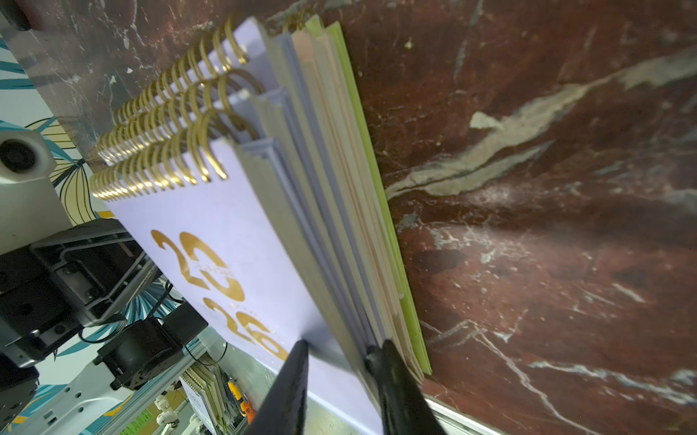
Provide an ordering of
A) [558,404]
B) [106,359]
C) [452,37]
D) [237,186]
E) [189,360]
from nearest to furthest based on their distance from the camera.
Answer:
1. [237,186]
2. [452,37]
3. [558,404]
4. [106,359]
5. [189,360]

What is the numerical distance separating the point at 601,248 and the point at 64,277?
0.982 ft

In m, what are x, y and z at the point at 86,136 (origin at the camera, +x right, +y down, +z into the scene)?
(-0.447, -0.127, 0.425)

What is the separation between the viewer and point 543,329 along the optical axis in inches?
4.61

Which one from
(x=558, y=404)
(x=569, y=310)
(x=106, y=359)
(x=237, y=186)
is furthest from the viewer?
(x=106, y=359)

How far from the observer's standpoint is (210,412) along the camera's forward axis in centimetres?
71.2

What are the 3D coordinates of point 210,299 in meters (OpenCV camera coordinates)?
(-0.075, 0.045, 0.139)

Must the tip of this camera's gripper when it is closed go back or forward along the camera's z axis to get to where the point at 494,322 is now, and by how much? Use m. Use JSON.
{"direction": "forward", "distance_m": 0.035}

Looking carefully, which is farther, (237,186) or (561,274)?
(561,274)

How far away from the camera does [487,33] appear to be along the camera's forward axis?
80 mm

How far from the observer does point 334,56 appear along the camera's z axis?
9.7cm

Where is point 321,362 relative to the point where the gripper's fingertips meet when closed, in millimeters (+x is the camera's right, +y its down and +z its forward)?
(-9, 8, 8)

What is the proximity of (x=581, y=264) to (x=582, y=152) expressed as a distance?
4.3 centimetres

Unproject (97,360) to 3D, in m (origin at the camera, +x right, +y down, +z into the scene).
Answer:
(-0.366, 0.205, 0.364)

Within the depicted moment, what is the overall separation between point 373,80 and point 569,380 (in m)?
0.166

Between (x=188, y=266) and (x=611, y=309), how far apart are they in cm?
18.8

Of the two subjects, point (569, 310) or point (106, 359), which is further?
point (106, 359)

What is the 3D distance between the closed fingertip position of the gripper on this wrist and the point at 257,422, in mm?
41

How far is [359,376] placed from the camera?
94 millimetres

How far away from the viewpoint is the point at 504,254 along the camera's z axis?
0.111 m

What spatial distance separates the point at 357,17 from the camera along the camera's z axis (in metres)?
0.099

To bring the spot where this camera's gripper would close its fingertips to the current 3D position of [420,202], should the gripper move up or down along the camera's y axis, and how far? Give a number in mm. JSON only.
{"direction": "up", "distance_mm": 56}

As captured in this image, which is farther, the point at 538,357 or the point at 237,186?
the point at 538,357

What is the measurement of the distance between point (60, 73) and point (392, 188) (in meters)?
0.510

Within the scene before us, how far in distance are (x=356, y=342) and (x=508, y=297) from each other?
0.265 feet

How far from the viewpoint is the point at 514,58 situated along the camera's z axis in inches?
3.12

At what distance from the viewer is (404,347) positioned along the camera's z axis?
0.519 ft
